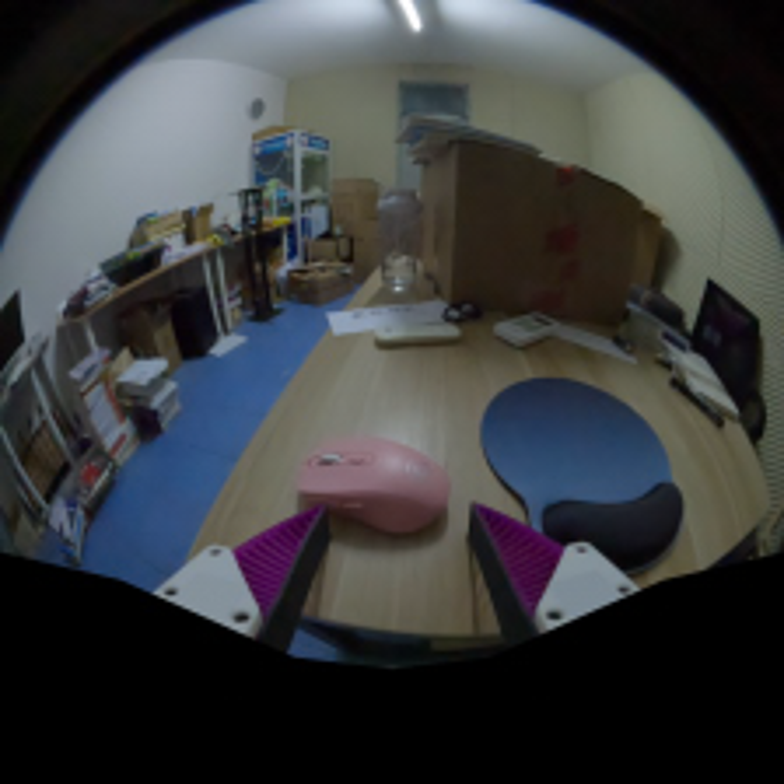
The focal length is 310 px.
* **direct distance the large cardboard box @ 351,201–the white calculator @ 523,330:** 299.9 cm
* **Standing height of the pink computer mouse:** 3.8 cm
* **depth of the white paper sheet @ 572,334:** 47.7 cm
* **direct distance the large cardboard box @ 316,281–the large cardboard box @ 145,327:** 145.4 cm
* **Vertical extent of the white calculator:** 2.0 cm
